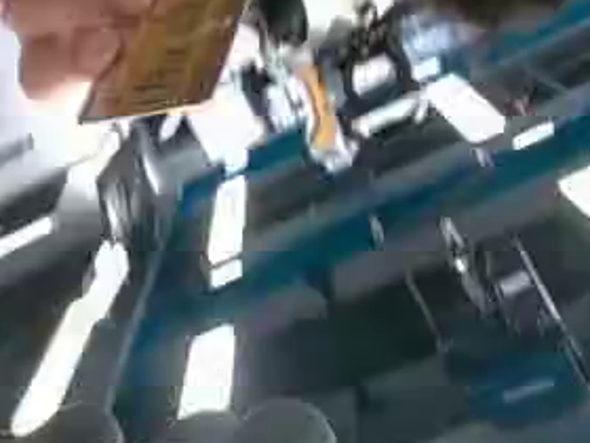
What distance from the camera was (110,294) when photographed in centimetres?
504.8

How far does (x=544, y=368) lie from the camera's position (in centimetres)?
229.2

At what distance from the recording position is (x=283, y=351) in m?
3.934

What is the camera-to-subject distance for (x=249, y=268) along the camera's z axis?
15.118ft

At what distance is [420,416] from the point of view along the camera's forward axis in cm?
352.1

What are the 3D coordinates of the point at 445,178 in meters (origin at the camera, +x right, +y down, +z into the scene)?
(0.661, -0.203, 4.460)

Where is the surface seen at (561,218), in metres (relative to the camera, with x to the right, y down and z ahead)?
(1.038, -0.017, 4.017)

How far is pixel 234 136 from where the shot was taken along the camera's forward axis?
21.440ft

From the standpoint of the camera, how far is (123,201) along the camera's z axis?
17.929ft

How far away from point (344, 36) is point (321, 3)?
0.413ft

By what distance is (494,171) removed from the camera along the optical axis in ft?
14.425

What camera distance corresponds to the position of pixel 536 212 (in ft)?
13.582

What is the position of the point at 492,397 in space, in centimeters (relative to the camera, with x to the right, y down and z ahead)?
(43.8, 40.8, 228.9)
